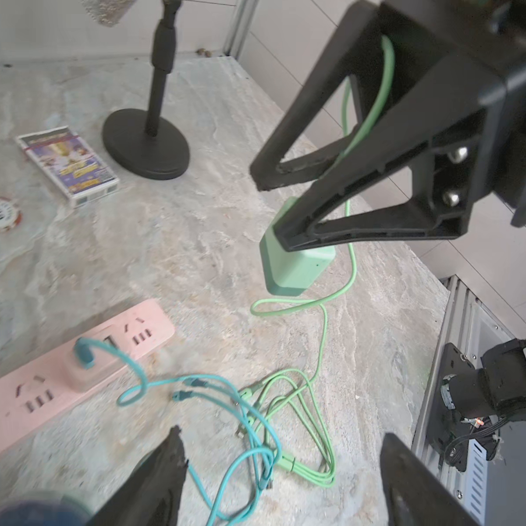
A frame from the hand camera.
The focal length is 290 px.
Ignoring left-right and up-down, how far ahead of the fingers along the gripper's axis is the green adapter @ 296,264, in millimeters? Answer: Looking down the gripper's axis, the fingertips are behind the green adapter @ 296,264 by 82 mm.
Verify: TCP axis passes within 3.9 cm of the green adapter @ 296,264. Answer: Yep.
